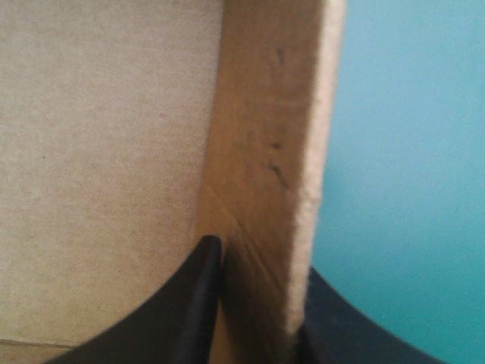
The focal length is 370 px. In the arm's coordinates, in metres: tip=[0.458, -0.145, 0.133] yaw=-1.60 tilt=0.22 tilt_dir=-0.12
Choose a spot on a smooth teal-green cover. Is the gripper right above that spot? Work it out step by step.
Smooth teal-green cover: pixel (399, 239)
Where the gripper would land: (245, 262)
Offset right in the picture: about 0.079 m
Offset up in the picture: about -0.014 m (measured parallel to the ground, though from here the point appears above the landing spot)
Picture right, in the arm's axes = (cos(yaw), sin(yaw)) = (cos(-1.60), sin(-1.60)) = (-0.029, -1.000)
Picture up, in the arm's axes = (-sin(yaw), cos(yaw)) = (1.000, -0.029)
Move = offset right * picture right + offset up * picture up = 0.079 * (-0.029, -1.000) + (-0.014) * (1.000, -0.029) = (-0.016, -0.079) m
Goal = tip + move = (0.458, -0.145) + (-0.016, -0.079) = (0.442, -0.224) m
Length of the move = sqrt((-0.016)^2 + (-0.079)^2) = 0.081 m
Lined up (within 0.02 m)? 0.081 >= 0.02, so no
